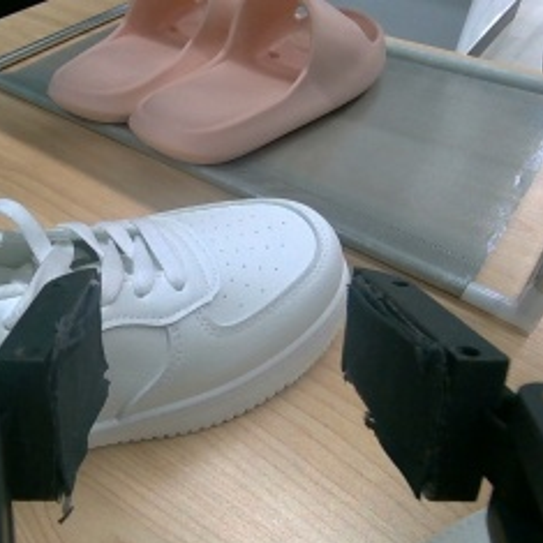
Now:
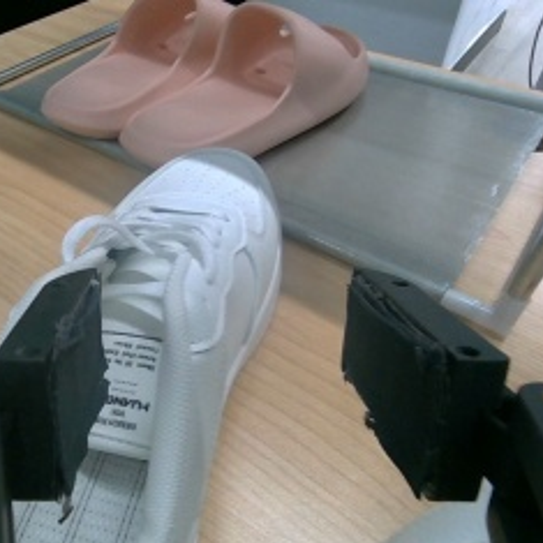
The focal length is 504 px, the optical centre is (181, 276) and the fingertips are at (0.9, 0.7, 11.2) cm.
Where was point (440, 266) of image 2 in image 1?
[461, 259]
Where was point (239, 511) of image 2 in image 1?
[252, 511]
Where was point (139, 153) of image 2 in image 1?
[149, 138]
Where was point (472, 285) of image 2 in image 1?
[495, 278]
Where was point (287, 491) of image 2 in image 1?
[303, 490]
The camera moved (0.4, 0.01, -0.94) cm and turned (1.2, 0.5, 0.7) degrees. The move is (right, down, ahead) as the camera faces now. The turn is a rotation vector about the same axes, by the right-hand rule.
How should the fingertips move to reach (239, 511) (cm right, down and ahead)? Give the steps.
Match in image 1: (252, 511)
Lens distortion: small, but there's too little parallax to triangulate reliably
Depth ≈ 20.6 cm
Right of the camera = (x - centre x) × depth / focal length = (239 - 181) × 20.6 / 504 = 2.4 cm
Down from the camera = (y - centre y) × depth / focal length = (511 - 276) × 20.6 / 504 = 9.6 cm
Offset = (right, down, depth) - fingertips = (2.4, 9.6, 20.6) - (0.9, 0.7, 11.2) = (1.5, 8.9, 9.4) cm
Between the fingers? no
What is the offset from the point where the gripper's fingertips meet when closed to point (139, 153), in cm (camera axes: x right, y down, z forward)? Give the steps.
Match in image 1: (149, 138)
Lens distortion: small
With the camera's turn undone = (149, 138) rotated by (-1.2, -0.5, -0.7) degrees = (143, 150)
Disparity in x = 143 - 139 = 4 px, too small to triangulate
Depth ≈ 35.3 cm
Right of the camera = (x - centre x) × depth / focal length = (139 - 181) × 35.3 / 504 = -2.9 cm
Down from the camera = (y - centre y) × depth / focal length = (153 - 276) × 35.3 / 504 = -8.6 cm
Offset = (right, down, depth) - fingertips = (-2.9, -8.6, 35.3) - (0.9, 0.7, 11.2) = (-3.8, -9.3, 24.1) cm
Between the fingers? no
